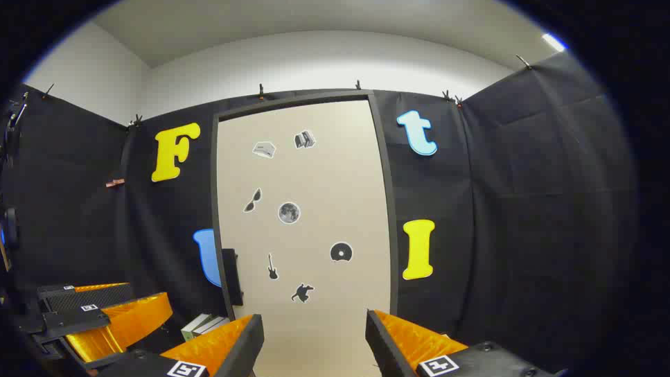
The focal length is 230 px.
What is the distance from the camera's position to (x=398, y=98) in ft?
3.34

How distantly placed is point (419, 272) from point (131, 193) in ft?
4.62

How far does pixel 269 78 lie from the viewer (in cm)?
105.4

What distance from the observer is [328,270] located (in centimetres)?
38.5

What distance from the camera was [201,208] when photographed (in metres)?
0.81

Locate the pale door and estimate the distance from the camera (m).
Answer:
(304, 237), 0.395 m

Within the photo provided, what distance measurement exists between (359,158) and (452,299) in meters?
0.95

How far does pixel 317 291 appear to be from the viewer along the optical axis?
376mm

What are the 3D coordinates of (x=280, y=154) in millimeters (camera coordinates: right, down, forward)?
(-106, -77, 424)

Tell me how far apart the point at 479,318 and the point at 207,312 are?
48.90 inches

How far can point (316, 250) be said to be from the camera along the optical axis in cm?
39.1

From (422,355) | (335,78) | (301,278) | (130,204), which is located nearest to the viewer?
(422,355)

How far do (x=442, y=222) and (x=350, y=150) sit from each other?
2.284 feet

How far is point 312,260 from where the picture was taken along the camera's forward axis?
387 mm

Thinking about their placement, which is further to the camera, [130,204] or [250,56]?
[250,56]

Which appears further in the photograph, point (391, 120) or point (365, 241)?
point (391, 120)

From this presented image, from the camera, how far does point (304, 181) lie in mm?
415

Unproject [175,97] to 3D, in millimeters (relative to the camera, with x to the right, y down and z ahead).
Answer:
(-906, -660, 972)
